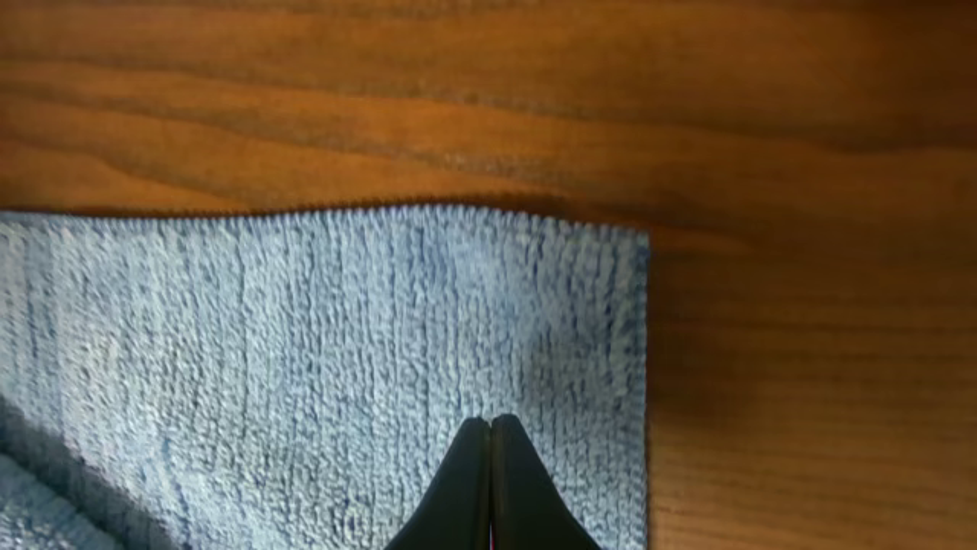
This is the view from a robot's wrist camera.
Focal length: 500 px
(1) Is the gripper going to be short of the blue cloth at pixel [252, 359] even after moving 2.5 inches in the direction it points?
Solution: Nope
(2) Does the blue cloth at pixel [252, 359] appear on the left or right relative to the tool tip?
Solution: Left
